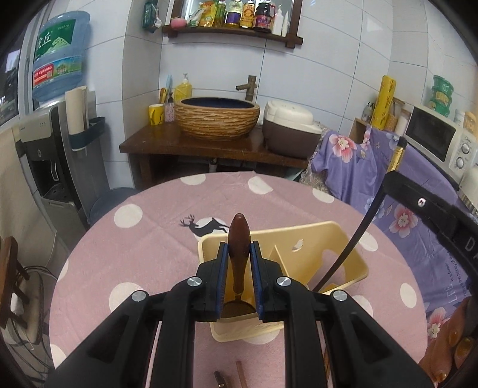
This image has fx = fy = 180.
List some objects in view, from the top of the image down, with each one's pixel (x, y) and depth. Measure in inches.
- yellow soap bottle: [183, 90], 32.9 in
- yellow cup: [156, 111], 31.6 in
- brown textured basin: [217, 118], 24.4 in
- white and brown rice cooker: [289, 129], 23.1 in
- yellow plastic storage box: [298, 250], 7.2 in

